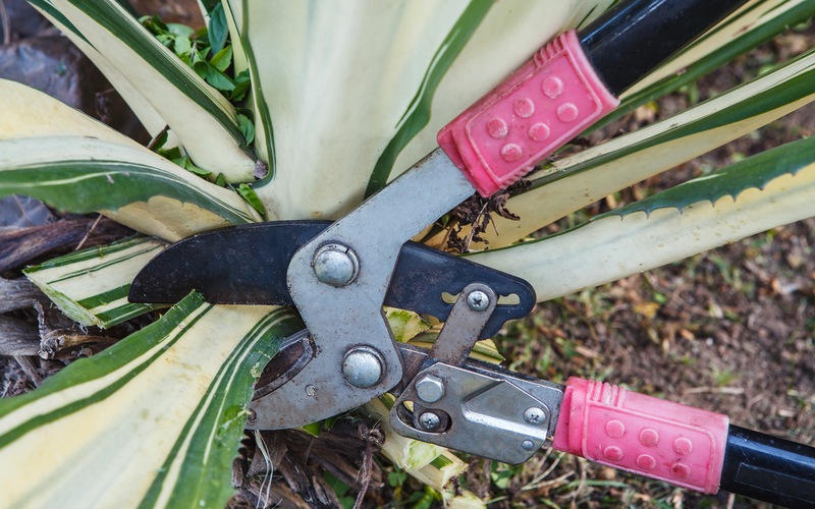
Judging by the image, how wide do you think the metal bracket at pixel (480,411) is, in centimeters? Something like 3.4cm.
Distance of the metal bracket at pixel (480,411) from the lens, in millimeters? That's 492mm.
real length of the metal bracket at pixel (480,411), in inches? 2.7in.
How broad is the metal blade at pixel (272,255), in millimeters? That'd be about 36mm.
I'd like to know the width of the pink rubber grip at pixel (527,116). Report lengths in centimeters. I'd estimate 3.3cm.
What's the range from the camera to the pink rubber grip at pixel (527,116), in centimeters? It's 45.3cm away.
